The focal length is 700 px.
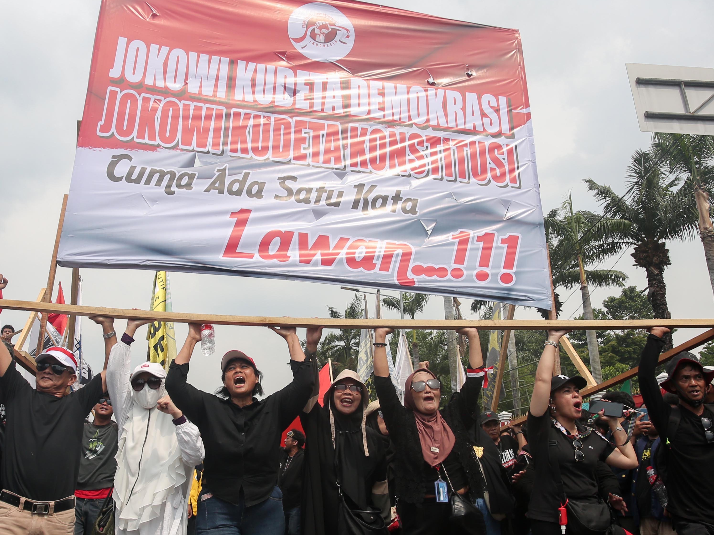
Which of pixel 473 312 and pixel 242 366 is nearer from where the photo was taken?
pixel 242 366

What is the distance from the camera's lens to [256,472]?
426 centimetres

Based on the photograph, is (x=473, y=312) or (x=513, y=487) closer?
(x=513, y=487)

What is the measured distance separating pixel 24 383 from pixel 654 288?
31212 millimetres

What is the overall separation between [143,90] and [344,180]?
142cm

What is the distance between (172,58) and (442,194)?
203 cm

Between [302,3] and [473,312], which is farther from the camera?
[473,312]

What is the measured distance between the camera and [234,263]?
422cm

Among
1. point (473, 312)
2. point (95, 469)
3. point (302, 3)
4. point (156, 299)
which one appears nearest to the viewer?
point (302, 3)

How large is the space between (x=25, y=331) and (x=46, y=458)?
3.29 meters

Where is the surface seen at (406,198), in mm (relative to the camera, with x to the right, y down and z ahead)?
(321, -465, 4809)

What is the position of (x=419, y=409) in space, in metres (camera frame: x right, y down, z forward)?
(0.41, 0.97, 4.81)

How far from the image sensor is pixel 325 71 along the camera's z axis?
507 cm

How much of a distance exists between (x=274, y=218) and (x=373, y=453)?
1683 mm

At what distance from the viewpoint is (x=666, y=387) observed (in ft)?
16.8

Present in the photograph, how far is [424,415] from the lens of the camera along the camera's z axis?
15.7ft

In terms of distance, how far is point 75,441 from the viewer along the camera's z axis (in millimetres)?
4094

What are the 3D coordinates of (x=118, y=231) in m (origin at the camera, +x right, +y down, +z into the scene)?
(-1.43, -0.22, 4.10)

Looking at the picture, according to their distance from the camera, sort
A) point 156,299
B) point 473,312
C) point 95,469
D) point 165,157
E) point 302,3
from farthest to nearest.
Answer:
1. point 473,312
2. point 156,299
3. point 95,469
4. point 302,3
5. point 165,157

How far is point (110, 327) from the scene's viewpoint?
408 centimetres

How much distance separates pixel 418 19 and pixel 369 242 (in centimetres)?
202

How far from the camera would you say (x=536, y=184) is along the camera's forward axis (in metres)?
5.32

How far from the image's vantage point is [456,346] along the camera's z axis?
33.3 ft
